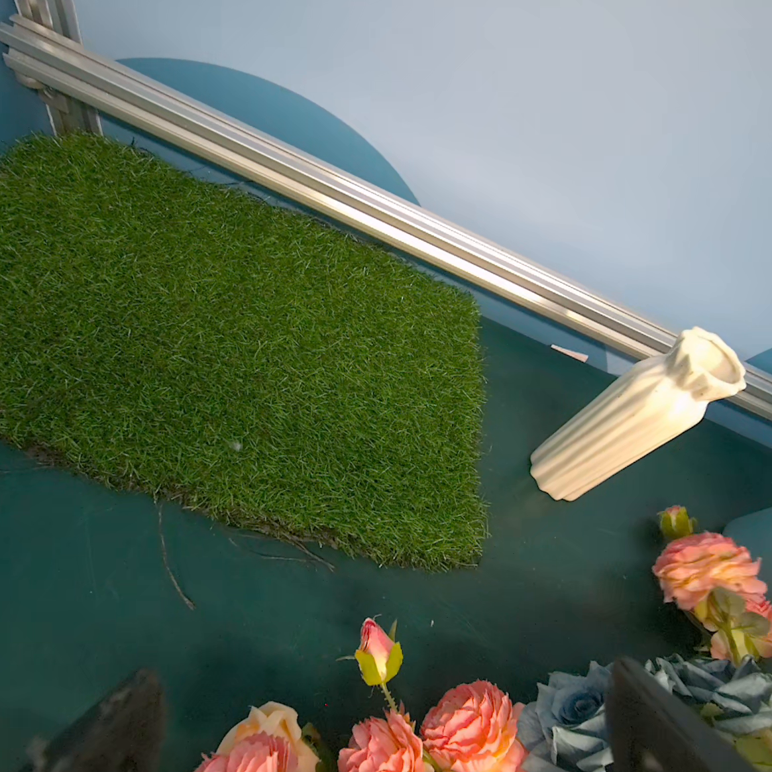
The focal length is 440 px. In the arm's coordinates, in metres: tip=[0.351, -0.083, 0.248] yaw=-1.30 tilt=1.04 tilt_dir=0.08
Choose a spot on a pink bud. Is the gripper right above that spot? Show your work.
Pink bud: at (379, 651)
Going straight down, the gripper lands at: (271, 694)
Error right in the image ≈ 0.054 m
Error up in the image ≈ 0.020 m
Image right, in the arm's axes = (cos(yaw), sin(yaw)) = (cos(-1.30), sin(-1.30)) = (0.267, -0.964)
Image up, in the arm's axes = (-sin(yaw), cos(yaw)) = (0.964, 0.267)
Move = error right × image right + error up × image up = 0.054 × (0.267, -0.964) + 0.020 × (0.964, 0.267) = (0.034, -0.047) m
New position = tip + move = (0.351, -0.083) + (0.034, -0.047) = (0.385, -0.130) m
Distance to move = √(0.034² + (-0.047)²) = 0.058 m
Lined up (within 0.02 m)? 0.058 ≥ 0.02, so no
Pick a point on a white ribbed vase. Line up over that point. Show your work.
White ribbed vase: at (636, 411)
Going straight down, the gripper lands at: (271, 694)
Error right in the image ≈ 0.220 m
Error up in the image ≈ 0.160 m
Image right, in the arm's axes = (cos(yaw), sin(yaw)) = (cos(-1.30), sin(-1.30)) = (0.267, -0.964)
Image up, in the arm's axes = (-sin(yaw), cos(yaw)) = (0.964, 0.267)
Move = error right × image right + error up × image up = 0.220 × (0.267, -0.964) + 0.160 × (0.964, 0.267) = (0.213, -0.169) m
New position = tip + move = (0.351, -0.083) + (0.213, -0.169) = (0.564, -0.252) m
Distance to move = √(0.213² + (-0.169)²) = 0.272 m
Lined up before moving (within 0.02 m)? 0.272 ≥ 0.02, so no
